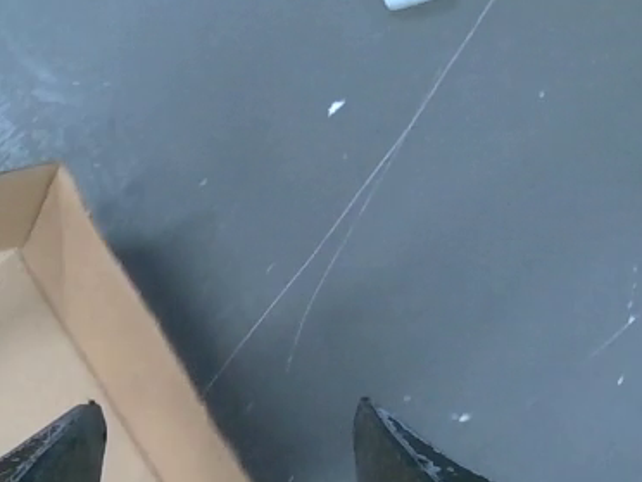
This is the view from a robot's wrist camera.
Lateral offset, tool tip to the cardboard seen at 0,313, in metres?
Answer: 0.080m to the left, approximately.
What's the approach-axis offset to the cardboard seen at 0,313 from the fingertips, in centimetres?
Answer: 7.2cm along the approach axis.
